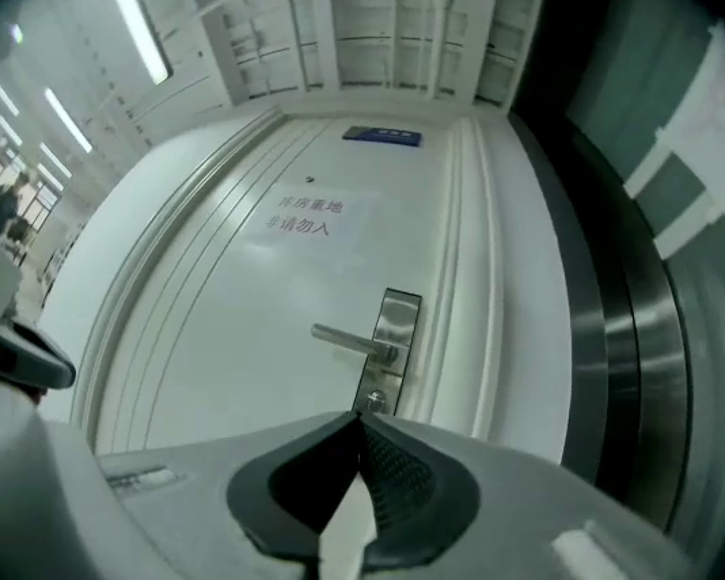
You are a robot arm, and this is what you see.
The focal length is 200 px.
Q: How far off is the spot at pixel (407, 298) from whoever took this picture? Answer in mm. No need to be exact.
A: 368
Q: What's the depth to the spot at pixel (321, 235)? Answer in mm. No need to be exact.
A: 452
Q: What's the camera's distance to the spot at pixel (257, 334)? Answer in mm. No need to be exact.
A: 360
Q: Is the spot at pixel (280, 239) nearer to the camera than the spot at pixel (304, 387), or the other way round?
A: spot at pixel (304, 387)
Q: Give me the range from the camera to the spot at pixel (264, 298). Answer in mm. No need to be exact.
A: 393
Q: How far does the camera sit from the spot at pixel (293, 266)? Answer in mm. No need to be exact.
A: 420
